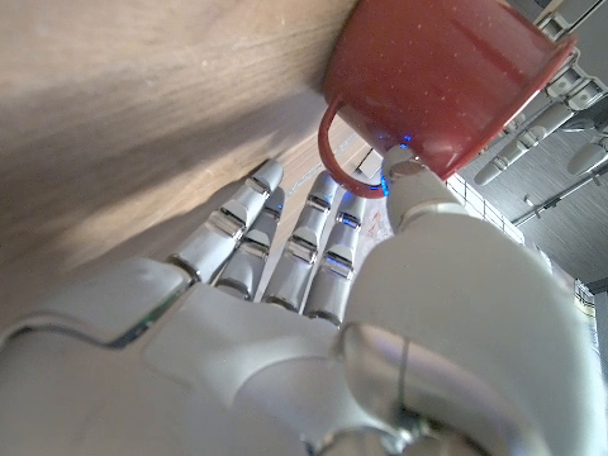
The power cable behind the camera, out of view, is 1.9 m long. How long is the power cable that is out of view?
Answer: The power cable is 1.9 m long.
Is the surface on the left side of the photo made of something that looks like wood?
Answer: Yes, it looks like wood.
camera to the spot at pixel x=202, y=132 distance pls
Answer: 97 millimetres.
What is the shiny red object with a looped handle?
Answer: A mug.
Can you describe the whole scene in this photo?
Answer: A silvery-grey robotic hand with jointed fingers reaches toward a red mug on a wooden surface. More metallic robotic fingers can be seen near the right edge, against a grey background.
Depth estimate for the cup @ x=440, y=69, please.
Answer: 121 millimetres.
